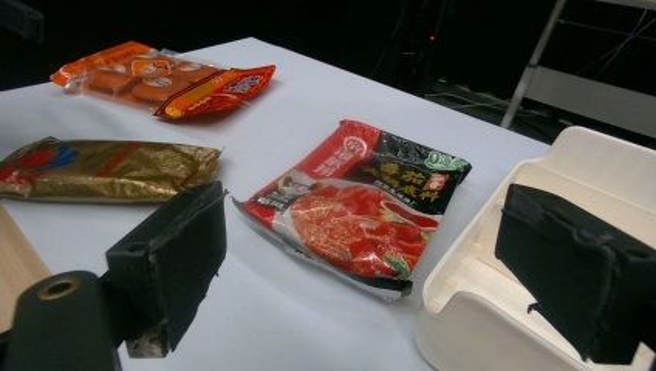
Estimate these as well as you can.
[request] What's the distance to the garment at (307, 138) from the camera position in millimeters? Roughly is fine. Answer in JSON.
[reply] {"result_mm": null}
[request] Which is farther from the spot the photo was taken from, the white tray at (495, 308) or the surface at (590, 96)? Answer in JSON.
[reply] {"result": "surface at (590, 96)"}
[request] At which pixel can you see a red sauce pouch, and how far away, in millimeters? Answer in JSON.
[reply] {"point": [356, 207], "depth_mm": 266}
